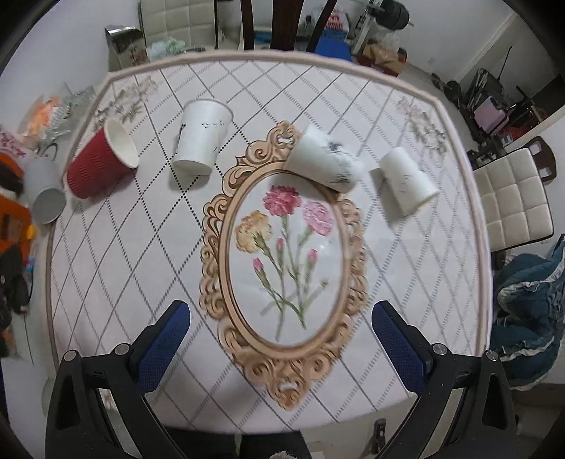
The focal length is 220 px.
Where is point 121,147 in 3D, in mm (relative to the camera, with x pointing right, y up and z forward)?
(-265, 154, 266)

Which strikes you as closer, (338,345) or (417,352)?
(417,352)

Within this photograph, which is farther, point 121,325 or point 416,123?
point 416,123

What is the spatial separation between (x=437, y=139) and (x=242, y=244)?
48.6cm

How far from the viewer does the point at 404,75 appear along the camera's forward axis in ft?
5.143

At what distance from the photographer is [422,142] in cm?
35.4

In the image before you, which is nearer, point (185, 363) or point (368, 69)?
point (185, 363)

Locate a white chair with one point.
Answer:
(516,201)

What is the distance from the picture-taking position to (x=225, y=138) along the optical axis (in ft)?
0.963

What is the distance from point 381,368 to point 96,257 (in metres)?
0.450

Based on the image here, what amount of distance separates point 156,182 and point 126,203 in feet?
0.181

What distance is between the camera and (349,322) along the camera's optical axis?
0.264m

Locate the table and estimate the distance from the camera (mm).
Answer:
(459, 247), 316 mm

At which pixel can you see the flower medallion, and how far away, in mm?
(283, 247), 273 mm

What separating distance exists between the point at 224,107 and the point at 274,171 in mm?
114

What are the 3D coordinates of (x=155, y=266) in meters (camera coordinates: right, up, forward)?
(-0.161, -0.034, 0.247)

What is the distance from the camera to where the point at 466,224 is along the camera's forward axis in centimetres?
33.1

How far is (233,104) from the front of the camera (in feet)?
1.014

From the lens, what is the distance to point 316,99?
13.13 inches

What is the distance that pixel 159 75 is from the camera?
1.016ft

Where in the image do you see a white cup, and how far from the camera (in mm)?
(202, 136), 230 mm
